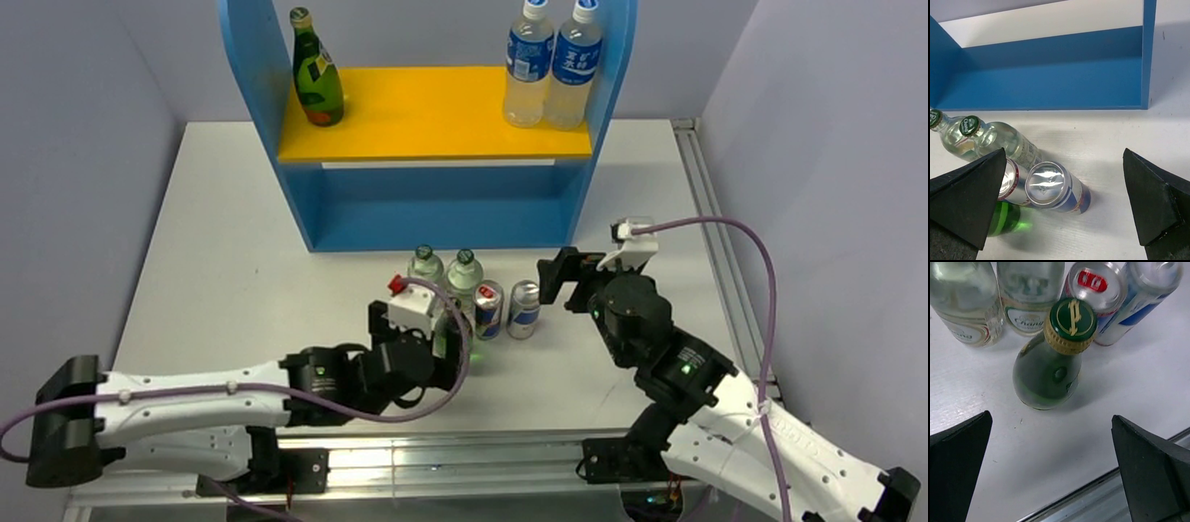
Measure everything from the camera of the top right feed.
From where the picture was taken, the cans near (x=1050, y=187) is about 23 cm away.
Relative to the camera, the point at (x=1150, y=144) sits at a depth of 34 cm.
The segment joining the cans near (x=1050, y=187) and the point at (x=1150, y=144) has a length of 20 cm.
